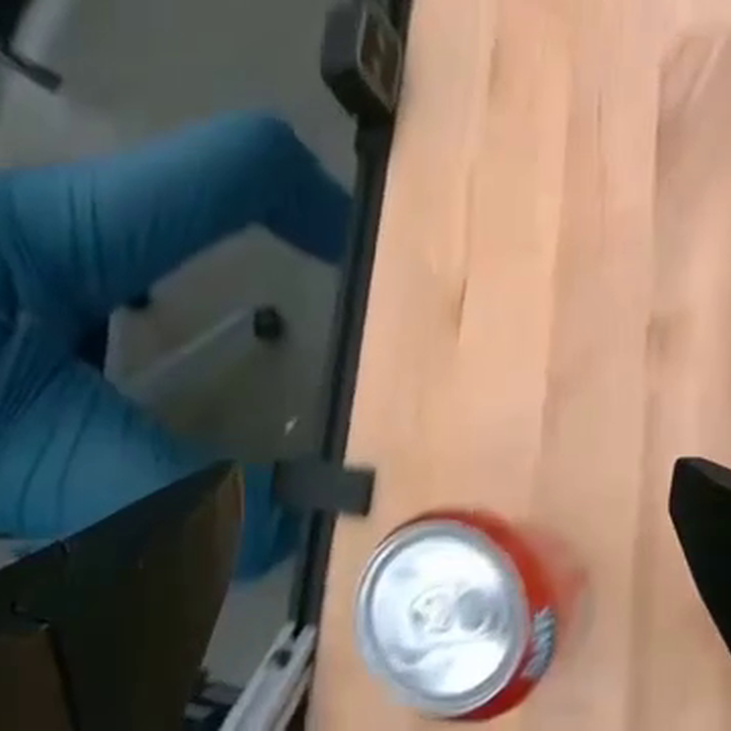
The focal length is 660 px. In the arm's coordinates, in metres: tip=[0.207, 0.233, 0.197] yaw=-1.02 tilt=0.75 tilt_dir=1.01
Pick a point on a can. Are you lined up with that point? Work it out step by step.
Can: pixel (470, 589)
Spot straight below the gripper: (606, 535)
Offset right in the image ≈ -0.028 m
Offset up in the image ≈ -0.020 m
Image right, in the arm's axes = (cos(yaw), sin(yaw)) = (cos(-1.02), sin(-1.02)) = (0.523, -0.852)
Image up, in the arm's axes = (-sin(yaw), cos(yaw)) = (0.852, 0.523)
Move = offset right × image right + offset up × image up = -0.028 × (0.523, -0.852) + (-0.020) × (0.852, 0.523) = (-0.032, 0.013) m
Goal = tip + move = (0.207, 0.233) + (-0.032, 0.013) = (0.175, 0.246) m
Length of the move = √((-0.032)² + 0.013²) = 0.035 m
Lined up (within 0.02 m)? 0.035 ≥ 0.02, so no
